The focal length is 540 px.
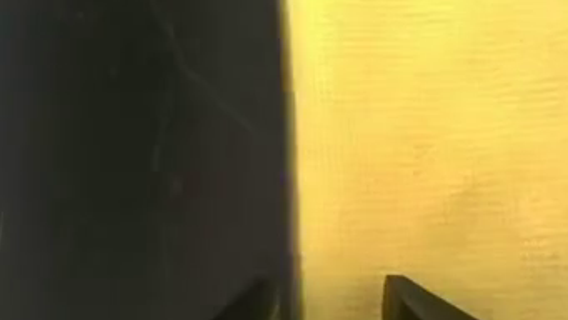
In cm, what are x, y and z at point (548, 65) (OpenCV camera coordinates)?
(6.0, -2.1, 12.4)

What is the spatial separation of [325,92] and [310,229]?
3.3 centimetres

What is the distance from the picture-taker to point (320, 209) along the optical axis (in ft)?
0.405

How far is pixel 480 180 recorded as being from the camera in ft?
0.392

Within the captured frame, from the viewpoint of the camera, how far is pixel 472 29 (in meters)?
0.129

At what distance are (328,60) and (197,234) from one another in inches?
2.08

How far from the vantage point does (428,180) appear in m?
0.121

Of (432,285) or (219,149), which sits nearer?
(432,285)

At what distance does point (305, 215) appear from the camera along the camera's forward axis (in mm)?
124

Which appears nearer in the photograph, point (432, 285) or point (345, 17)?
point (432, 285)

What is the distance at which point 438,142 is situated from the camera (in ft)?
0.407

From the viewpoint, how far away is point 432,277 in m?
0.114

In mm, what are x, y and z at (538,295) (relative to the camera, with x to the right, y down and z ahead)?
(53, 28, 110)

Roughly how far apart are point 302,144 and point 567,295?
2.61 inches

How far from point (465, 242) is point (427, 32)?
1.99 inches

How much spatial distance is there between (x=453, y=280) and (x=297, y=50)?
66mm

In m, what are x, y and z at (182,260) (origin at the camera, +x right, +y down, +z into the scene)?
(-0.025, 0.025, 0.131)

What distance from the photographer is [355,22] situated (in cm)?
13.4

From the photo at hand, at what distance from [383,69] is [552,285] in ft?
0.201

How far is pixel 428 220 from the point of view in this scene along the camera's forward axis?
0.387ft
